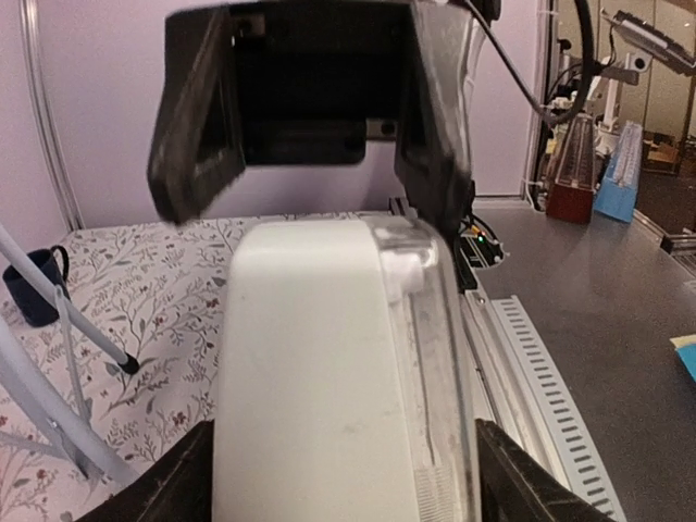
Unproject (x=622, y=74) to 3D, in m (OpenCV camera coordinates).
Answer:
(0.561, -0.366, 0.540)

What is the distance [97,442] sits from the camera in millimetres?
143

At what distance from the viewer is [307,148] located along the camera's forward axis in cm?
14.9

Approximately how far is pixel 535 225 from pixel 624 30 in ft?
1.280

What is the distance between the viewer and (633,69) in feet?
1.722

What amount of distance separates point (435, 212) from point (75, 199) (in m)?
0.912

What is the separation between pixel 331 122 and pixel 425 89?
0.066 meters

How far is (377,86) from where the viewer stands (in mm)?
138

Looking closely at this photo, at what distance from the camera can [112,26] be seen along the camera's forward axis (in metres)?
0.527

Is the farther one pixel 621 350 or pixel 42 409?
pixel 621 350

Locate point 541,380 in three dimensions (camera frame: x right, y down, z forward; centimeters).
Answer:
(19.5, 12.3, 32.0)

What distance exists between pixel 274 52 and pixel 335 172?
570mm

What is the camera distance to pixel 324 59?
127mm

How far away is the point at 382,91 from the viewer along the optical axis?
140mm

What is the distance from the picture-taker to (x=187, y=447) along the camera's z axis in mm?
75

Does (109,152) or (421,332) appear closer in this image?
(421,332)

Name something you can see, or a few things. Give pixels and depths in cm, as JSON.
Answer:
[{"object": "metronome", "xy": [326, 381], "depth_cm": 6.5}, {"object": "stand leg", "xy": [65, 314], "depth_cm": 22.9}]

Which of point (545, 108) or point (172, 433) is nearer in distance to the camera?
point (172, 433)
